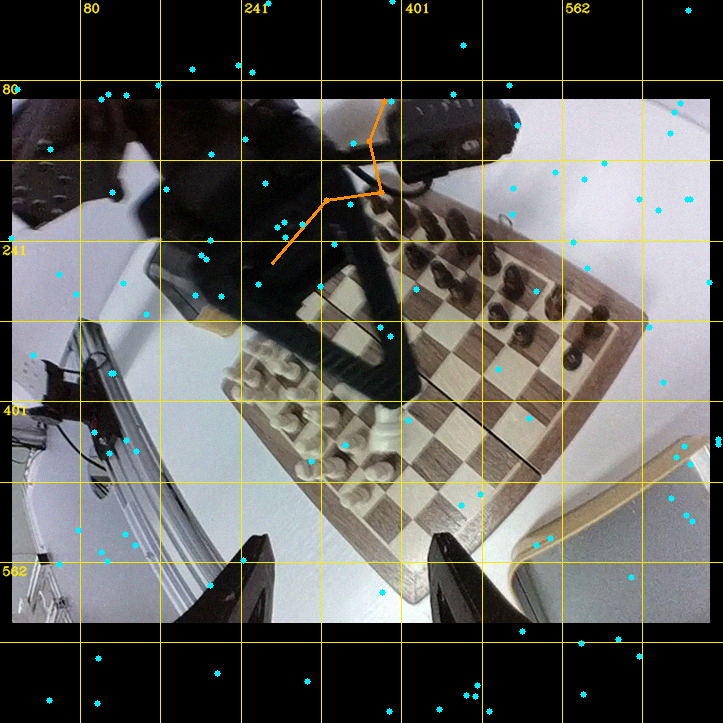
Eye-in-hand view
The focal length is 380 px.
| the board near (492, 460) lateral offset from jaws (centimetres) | right: 10.3 |
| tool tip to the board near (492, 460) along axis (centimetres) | 13.3 |
